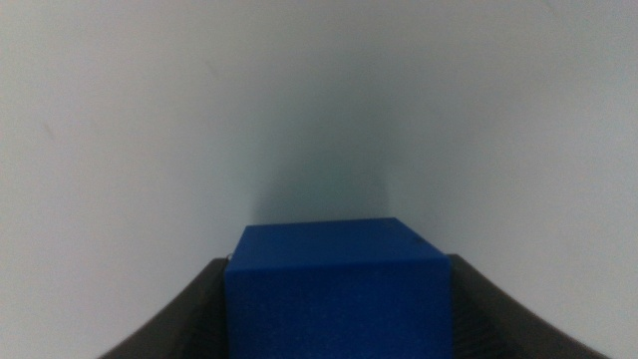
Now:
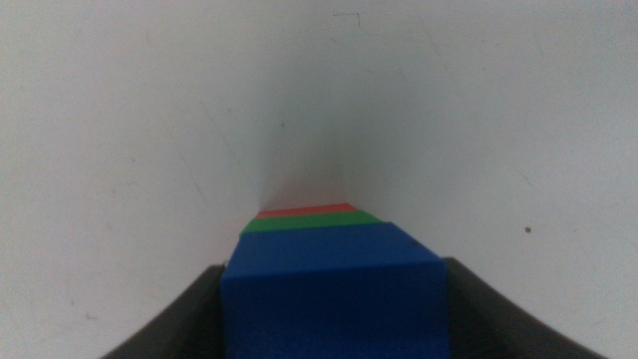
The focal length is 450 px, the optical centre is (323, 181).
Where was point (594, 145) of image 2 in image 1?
out of view
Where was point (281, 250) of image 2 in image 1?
moved
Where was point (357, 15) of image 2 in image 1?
out of view
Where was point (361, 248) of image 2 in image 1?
moved
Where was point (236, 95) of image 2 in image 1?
out of view
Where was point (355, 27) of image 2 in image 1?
out of view
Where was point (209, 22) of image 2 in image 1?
out of view
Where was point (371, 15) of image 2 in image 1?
out of view
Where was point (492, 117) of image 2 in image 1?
out of view
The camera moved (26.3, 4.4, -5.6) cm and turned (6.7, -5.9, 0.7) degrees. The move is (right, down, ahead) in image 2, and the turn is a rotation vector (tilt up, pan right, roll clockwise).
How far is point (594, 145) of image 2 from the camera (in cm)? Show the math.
Match in image 1: out of view, so can't triangulate
Depth by eye ≈ 24.5 cm
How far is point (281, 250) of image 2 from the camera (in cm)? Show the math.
Match in image 1: it moved, so can't triangulate
Depth by eye ≈ 14.0 cm
